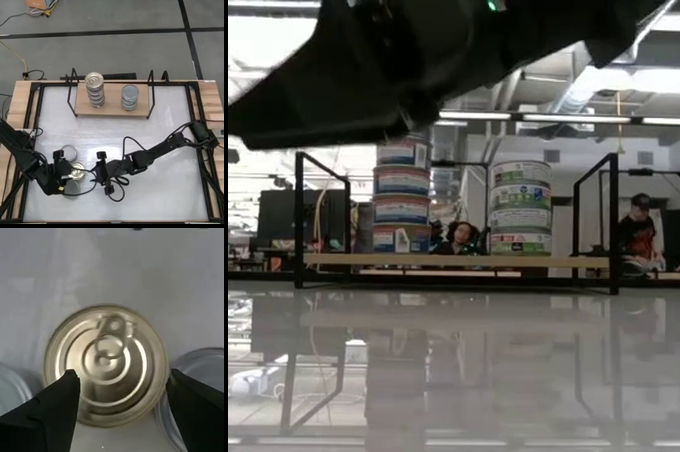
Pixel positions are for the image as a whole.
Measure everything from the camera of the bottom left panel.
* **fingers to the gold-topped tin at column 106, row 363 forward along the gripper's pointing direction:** 4.0 cm
